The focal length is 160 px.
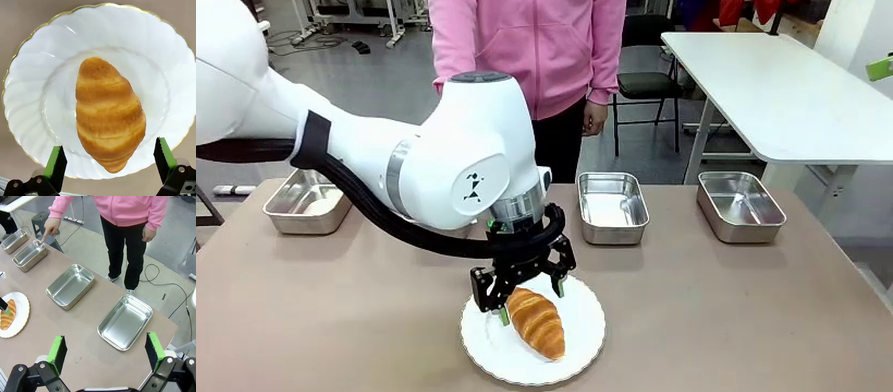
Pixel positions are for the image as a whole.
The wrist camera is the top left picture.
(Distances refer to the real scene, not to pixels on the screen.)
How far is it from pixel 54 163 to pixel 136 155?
132 mm

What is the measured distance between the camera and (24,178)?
24.0 centimetres

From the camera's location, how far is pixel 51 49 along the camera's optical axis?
12.9 centimetres

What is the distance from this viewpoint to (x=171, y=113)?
17.6cm

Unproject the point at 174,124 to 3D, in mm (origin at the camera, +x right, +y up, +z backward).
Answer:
(96, -33, -184)

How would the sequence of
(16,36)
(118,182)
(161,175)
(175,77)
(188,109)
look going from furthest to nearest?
(118,182), (188,109), (175,77), (16,36), (161,175)

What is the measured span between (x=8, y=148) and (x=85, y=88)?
160 mm

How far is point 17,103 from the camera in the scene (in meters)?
0.149

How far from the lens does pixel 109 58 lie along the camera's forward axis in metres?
0.142

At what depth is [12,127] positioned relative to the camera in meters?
0.161

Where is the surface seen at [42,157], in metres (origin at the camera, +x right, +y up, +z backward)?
(-0.072, -0.077, -0.189)

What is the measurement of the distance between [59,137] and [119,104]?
90 millimetres

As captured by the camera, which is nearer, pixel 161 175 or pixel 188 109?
pixel 161 175

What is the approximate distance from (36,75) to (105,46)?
6.8cm

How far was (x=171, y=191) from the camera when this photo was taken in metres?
0.071

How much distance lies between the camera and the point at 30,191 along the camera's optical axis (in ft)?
0.275
